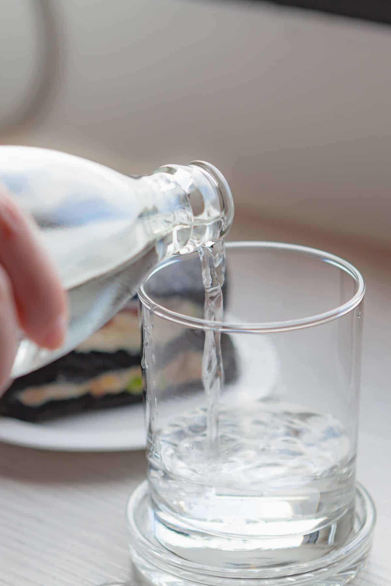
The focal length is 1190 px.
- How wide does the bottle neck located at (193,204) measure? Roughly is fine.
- roughly 1 in
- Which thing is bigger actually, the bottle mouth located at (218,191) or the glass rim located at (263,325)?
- the glass rim
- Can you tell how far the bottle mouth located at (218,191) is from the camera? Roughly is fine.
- roughly 16 in
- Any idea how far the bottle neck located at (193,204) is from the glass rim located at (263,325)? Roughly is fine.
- roughly 2 in
